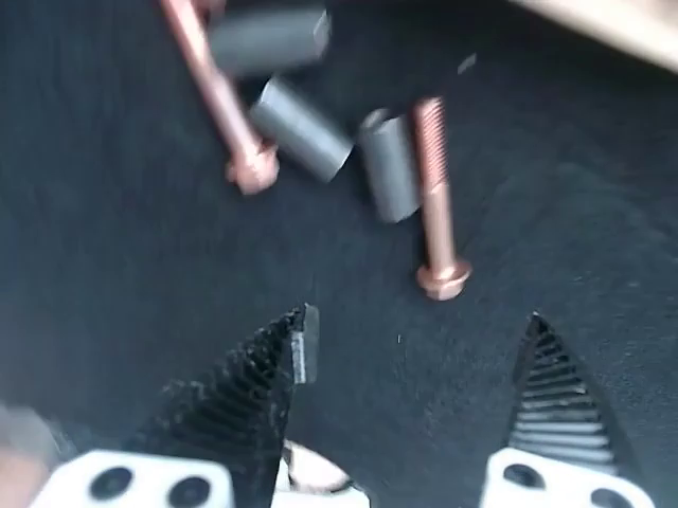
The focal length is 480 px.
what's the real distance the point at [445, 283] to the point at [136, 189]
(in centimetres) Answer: Straight line: 13.1 cm.
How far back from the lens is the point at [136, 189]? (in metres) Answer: Maybe 0.193 m.
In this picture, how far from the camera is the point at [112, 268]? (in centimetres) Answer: About 21.3 cm.
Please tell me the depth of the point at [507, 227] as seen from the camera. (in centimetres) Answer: Roughly 19.7 cm.
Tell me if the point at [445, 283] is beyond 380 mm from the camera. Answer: no
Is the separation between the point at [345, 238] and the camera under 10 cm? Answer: no
